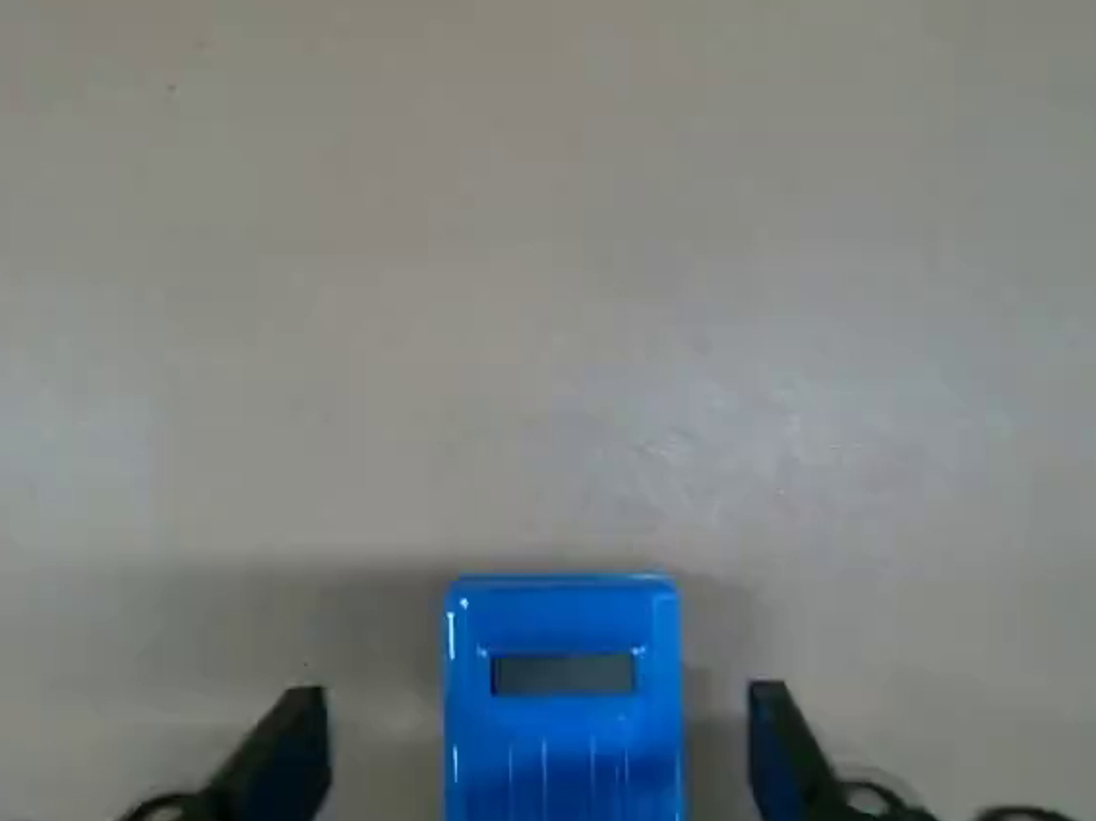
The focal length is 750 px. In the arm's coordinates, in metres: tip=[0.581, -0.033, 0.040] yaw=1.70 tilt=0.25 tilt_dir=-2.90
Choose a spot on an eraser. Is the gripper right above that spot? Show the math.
Eraser: at (566, 736)
Going straight down, the gripper lands at: (544, 691)
Error right in the picture ≈ 0.005 m
Error up in the picture ≈ -0.009 m
Picture right, in the arm's axes = (cos(yaw), sin(yaw)) = (cos(1.70), sin(1.70)) = (-0.129, 0.992)
Picture up, in the arm's axes = (-sin(yaw), cos(yaw)) = (-0.992, -0.129)
Move = error right × picture right + error up × picture up = 0.005 × (-0.129, 0.992) + (-0.009) × (-0.992, -0.129) = (0.008, 0.006) m
New position = tip + move = (0.581, -0.033) + (0.008, 0.006) = (0.589, -0.027) m
Length of the move = √(0.008² + 0.006²) = 0.010 m
Lined up (within 0.02 m)? 0.010 < 0.02, so yes
